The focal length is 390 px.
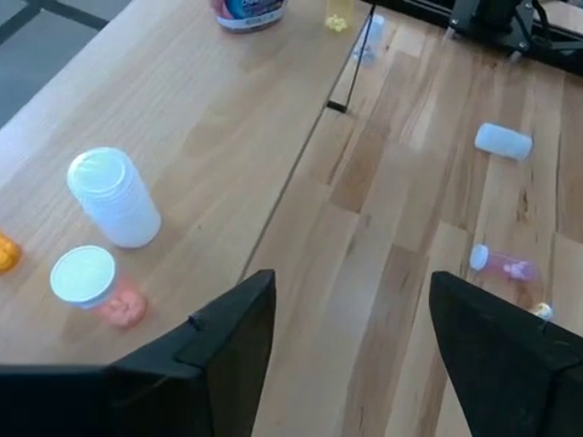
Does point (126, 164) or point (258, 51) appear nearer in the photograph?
point (126, 164)

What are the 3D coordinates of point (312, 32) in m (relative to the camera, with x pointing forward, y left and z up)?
(0.353, -0.020, 0.167)

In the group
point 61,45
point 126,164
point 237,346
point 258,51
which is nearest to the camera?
point 237,346

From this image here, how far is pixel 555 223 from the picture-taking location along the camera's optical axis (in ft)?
1.46

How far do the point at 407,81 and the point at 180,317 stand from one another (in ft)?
1.50

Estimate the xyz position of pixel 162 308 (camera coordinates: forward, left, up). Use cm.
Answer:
(23.5, 7.4, -5.3)

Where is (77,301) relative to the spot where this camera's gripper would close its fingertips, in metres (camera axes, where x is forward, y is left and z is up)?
(0.066, 0.110, -0.015)

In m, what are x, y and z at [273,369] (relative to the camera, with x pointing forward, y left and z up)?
(0.360, 0.015, -0.138)

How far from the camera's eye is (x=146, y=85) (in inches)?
12.34

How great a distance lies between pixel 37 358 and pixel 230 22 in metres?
0.28

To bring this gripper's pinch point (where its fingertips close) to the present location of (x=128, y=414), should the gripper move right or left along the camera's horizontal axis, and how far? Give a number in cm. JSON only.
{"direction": "left", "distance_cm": 3.5}

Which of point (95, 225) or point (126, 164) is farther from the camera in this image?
point (95, 225)

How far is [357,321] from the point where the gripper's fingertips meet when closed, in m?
0.29

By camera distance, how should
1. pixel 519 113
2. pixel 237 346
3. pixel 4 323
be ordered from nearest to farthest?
pixel 237 346
pixel 4 323
pixel 519 113

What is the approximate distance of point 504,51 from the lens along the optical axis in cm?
57.8

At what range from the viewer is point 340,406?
34.7 cm

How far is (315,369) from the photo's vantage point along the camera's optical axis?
0.36 metres

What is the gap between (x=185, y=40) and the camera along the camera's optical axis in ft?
1.11

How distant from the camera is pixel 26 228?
254mm

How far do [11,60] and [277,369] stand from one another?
71.60 inches

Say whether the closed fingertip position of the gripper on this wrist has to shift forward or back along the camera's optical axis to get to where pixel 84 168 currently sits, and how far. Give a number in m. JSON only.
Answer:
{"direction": "forward", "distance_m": 0.097}

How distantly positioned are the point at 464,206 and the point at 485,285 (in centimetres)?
9.7

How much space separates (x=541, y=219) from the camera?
1.466 ft

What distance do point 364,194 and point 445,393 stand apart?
223 millimetres

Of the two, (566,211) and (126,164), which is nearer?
(126,164)

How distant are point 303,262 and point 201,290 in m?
0.18

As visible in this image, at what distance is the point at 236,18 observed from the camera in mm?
331
